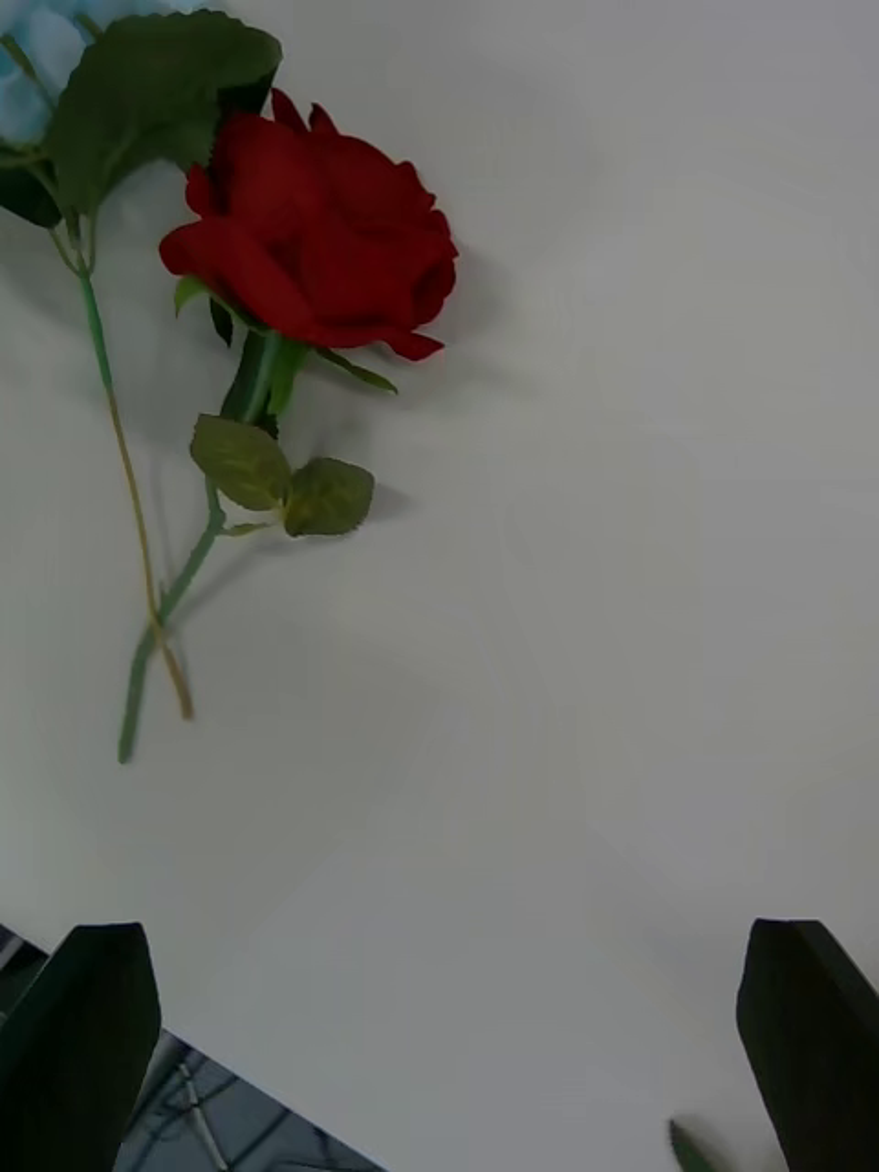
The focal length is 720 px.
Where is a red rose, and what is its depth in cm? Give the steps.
Location: (319, 233)
Endpoints: (209, 169), (443, 301)
Apparent size = √((443 − 209)² + (301 − 169)²) = 269 px
True size ≈ 8.1 cm
Depth = focal length × true size ÷ apparent size = 720 × 8.1 ÷ 269 = 21.7 cm
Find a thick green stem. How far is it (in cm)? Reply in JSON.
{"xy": [257, 396], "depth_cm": 25.3}
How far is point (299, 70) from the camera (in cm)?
25.0
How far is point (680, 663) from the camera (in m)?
0.255
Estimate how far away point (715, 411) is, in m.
0.230
